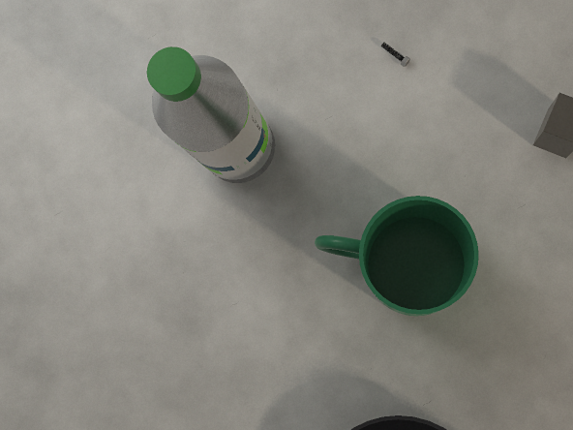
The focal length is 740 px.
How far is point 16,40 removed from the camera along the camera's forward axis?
677 mm

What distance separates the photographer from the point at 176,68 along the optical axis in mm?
446

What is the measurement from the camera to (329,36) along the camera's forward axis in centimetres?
63.3

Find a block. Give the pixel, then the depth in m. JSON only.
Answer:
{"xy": [563, 125], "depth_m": 0.548}

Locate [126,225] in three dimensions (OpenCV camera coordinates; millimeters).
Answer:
(-136, 9, 635)

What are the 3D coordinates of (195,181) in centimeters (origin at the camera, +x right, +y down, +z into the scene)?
(-7.8, -2.8, 63.2)

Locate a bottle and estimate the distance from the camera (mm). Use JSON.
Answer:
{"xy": [210, 114], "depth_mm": 479}

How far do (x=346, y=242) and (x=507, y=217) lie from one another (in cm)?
14.9

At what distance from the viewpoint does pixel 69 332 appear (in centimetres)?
62.8

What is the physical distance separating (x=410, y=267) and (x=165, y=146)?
0.767ft

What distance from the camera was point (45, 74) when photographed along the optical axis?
668 mm

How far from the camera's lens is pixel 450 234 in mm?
588

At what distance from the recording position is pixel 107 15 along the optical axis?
2.188 ft

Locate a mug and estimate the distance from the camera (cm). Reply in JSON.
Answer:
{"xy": [413, 255], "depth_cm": 59.0}

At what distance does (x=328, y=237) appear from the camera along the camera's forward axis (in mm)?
535

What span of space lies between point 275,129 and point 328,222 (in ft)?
0.302
